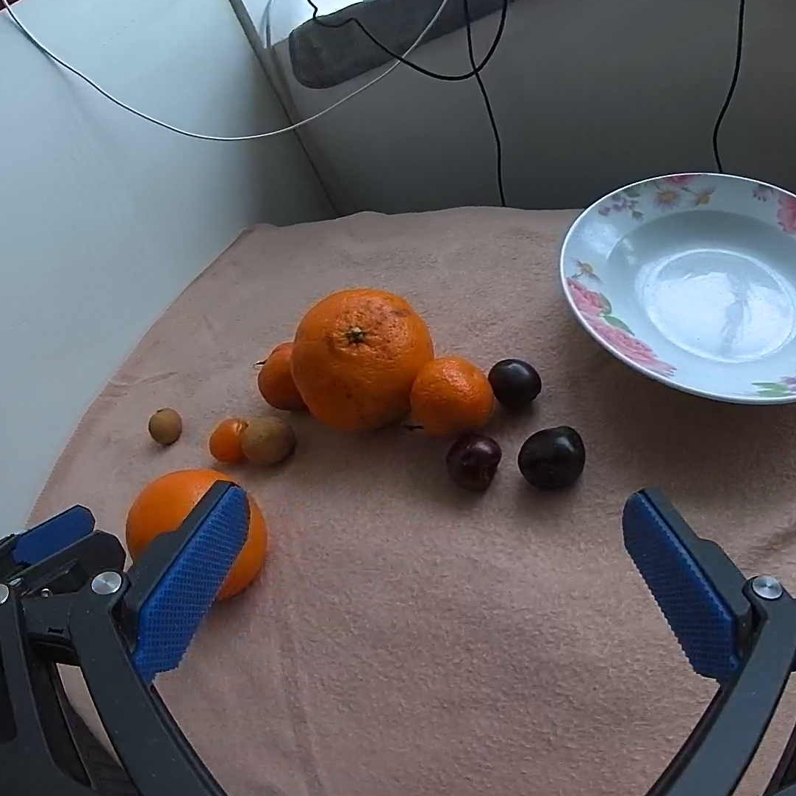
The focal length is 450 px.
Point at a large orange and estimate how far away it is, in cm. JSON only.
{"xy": [362, 345], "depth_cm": 20.4}
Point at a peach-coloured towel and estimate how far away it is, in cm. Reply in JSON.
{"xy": [436, 653], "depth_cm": 14.3}
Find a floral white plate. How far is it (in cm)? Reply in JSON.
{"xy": [722, 285], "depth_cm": 21.3}
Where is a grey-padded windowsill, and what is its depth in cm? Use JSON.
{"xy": [325, 56], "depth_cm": 41.8}
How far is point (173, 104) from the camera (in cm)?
36.6
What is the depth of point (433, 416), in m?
0.194
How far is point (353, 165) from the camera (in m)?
0.538
